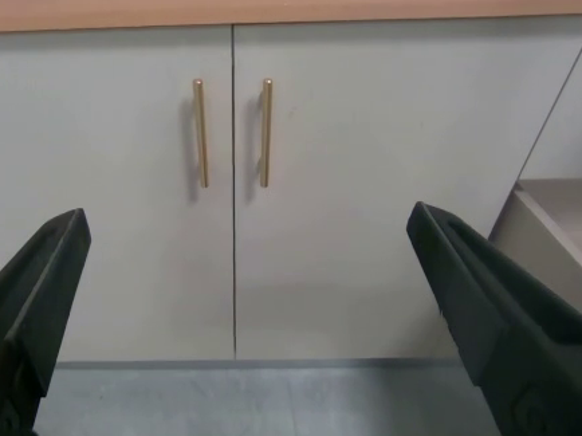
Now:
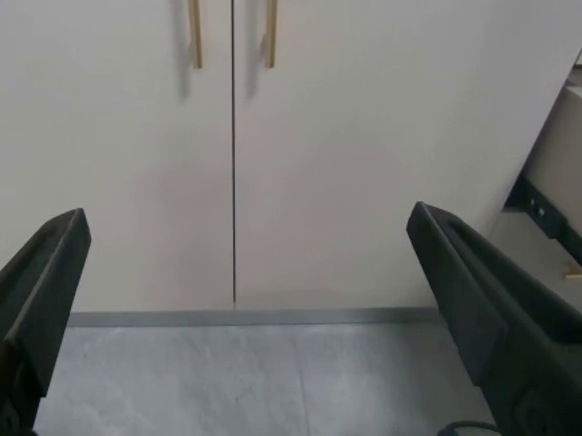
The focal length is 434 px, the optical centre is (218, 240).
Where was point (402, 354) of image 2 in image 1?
[385, 397]
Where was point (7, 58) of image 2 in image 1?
[44, 175]
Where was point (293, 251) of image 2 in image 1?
[286, 314]
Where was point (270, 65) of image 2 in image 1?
[264, 184]
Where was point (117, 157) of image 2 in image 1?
[134, 246]
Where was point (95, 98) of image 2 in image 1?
[117, 203]
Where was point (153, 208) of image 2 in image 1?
[164, 283]
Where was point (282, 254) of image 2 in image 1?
[277, 317]
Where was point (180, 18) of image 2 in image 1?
[189, 147]
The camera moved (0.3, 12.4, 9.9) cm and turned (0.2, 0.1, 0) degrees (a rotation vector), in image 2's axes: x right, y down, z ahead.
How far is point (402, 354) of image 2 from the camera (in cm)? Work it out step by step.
Same point in image 1: (385, 397)
Lens distortion: small
Without the rotation = (385, 397) rotated by (-0.2, -0.1, 0) degrees = (384, 399)
Parallax in y = 399 − 354 = 45 px
Pixels from centre = 399 − 240 = 159 px
Depth = (focal length × move down − pixels from centre × move ahead) ÷ parallax = (434 × 12.4 − 159 × 9.9) ÷ 45 = (5381.6 − 1574.1) ÷ 45 = 3807.5 ÷ 45 = 84.6 cm
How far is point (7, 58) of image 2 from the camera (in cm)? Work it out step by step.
Same point in image 1: (44, 175)
Lens distortion: small
Without the rotation = (44, 175) rotated by (-0.2, -0.1, 0) degrees = (43, 177)
Parallax in y = 177 − 58 = 119 px
Pixels from centre = 177 − 240 = -63 px
Depth = (focal length × move down − pixels from centre × move ahead) ÷ parallax = (434 × 12.4 − (-63) × 9.9) ÷ 119 = (5381.6 − (-623.7)) ÷ 119 = 6005.3 ÷ 119 = 50.5 cm
